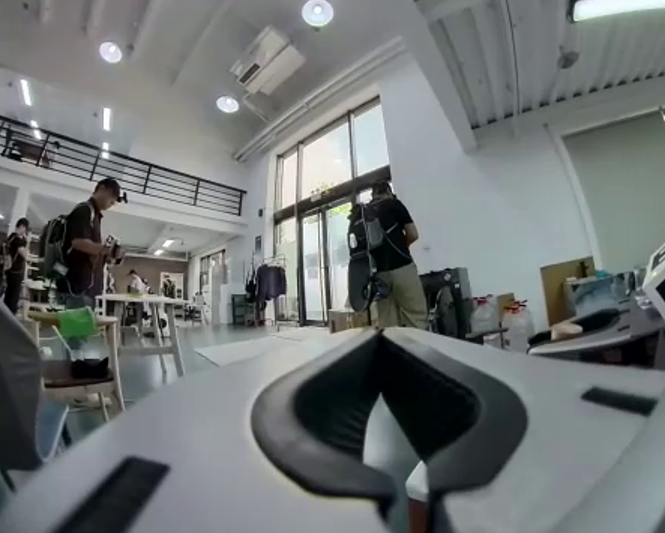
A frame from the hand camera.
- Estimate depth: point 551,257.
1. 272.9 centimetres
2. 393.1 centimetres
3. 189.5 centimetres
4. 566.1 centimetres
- 3. 189.5 centimetres
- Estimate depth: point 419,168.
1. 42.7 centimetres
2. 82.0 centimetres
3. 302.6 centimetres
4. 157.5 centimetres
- 3. 302.6 centimetres
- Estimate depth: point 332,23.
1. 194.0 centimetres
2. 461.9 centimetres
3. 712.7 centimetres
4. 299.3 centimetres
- 4. 299.3 centimetres
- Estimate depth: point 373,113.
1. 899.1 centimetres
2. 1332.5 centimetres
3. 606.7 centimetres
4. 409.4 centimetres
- 4. 409.4 centimetres
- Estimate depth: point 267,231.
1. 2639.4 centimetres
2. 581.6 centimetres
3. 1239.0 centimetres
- 2. 581.6 centimetres
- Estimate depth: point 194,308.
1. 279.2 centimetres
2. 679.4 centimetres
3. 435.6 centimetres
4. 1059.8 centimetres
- 2. 679.4 centimetres
